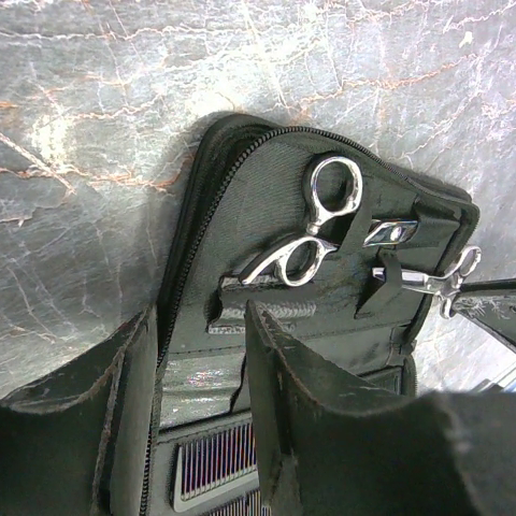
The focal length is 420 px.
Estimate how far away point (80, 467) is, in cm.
5.7
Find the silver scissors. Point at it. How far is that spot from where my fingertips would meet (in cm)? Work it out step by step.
Where the fingertips would meet: at (201, 312), depth ≈ 14.9 cm
Silver scissors: at (280, 253), depth ≈ 16.5 cm
Ahead = object depth − fingertip depth = 16.5 − 14.9 = 1.6 cm
Right of the fingertips ≈ 3.1 cm
Down from the fingertips ≈ -2.1 cm
Total distance = √(ahead² + right² + down²) = √(1.6² + 3.1² + (-2.1)²) = 4.1 cm
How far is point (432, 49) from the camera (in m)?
0.20
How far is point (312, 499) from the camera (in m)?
0.06
